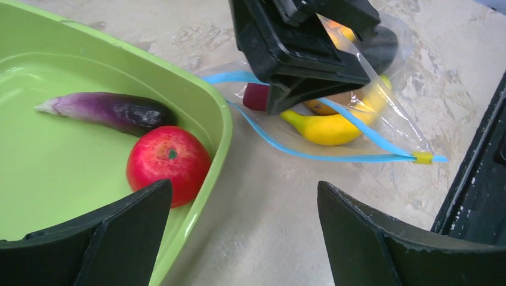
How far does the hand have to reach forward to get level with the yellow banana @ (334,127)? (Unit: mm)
Around 126 mm to go.
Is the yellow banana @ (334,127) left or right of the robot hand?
My answer: right.
